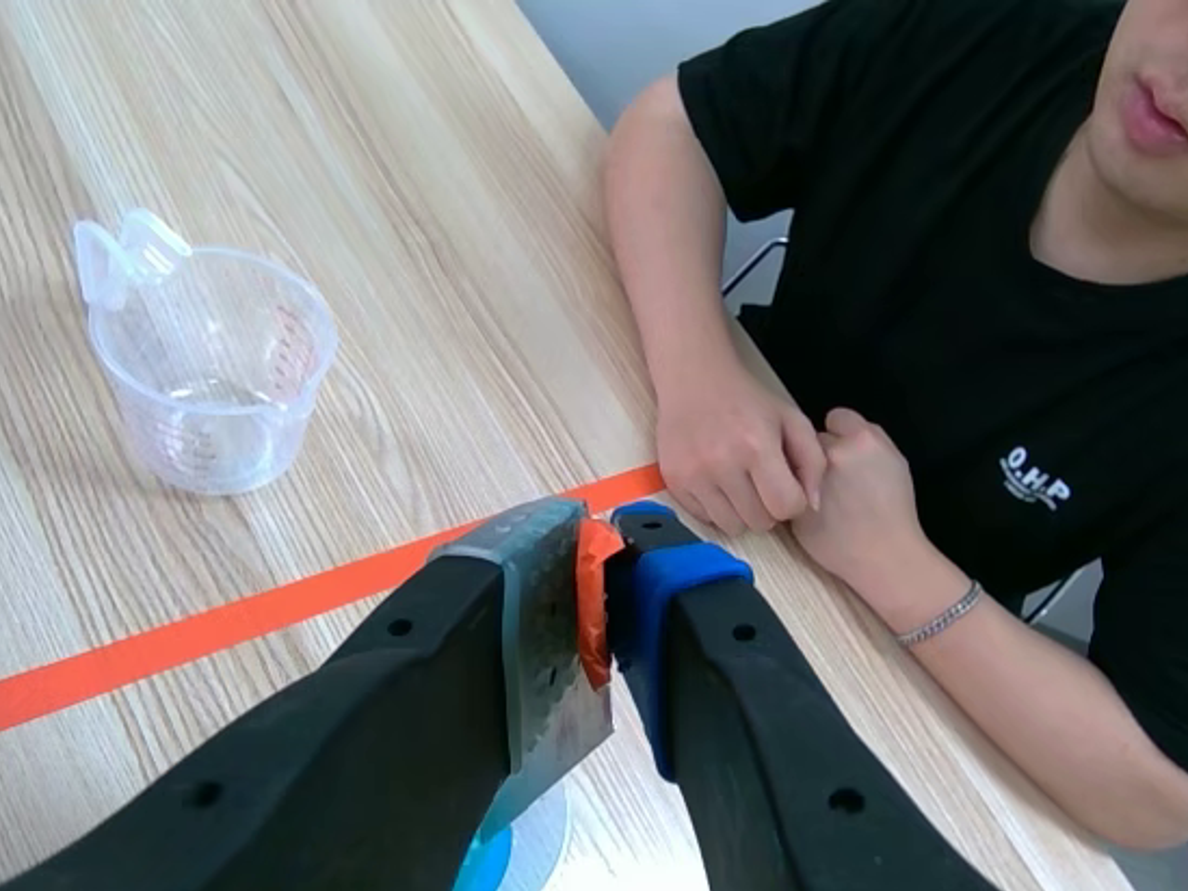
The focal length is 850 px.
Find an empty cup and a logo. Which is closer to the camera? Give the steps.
Empty cup: at (210, 370), depth: about 43.0 cm
Logo: at (1037, 476), depth: about 57.9 cm
Compare the depths: 43.0 < 57.9
Answer: empty cup
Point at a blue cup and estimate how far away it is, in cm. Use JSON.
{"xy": [481, 876], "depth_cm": 35.2}
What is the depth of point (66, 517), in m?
0.373
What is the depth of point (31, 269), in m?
0.421
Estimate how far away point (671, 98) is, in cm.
62.6
